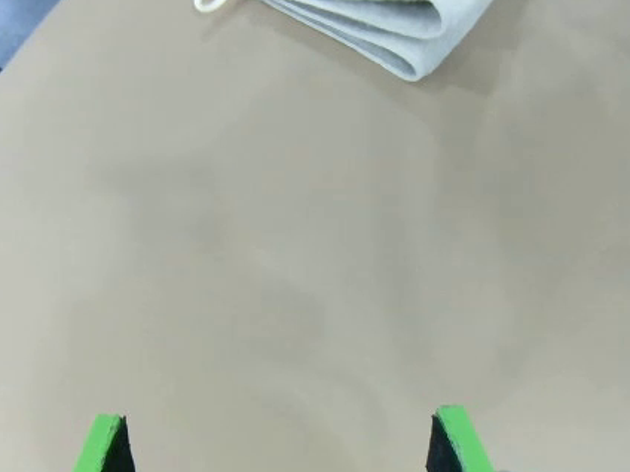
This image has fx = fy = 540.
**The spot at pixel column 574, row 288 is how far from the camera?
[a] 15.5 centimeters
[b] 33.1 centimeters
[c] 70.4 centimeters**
b

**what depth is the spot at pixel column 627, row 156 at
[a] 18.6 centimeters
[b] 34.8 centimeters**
b

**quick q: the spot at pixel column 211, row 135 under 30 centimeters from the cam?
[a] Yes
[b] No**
b

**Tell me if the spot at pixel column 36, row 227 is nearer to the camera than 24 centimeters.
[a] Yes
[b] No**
b

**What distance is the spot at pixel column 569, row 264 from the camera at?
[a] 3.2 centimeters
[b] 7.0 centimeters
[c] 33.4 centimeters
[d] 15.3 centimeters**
c

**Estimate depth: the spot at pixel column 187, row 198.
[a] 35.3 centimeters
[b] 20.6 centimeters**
a

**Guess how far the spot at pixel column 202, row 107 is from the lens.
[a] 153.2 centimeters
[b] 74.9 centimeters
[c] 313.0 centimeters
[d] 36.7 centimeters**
d

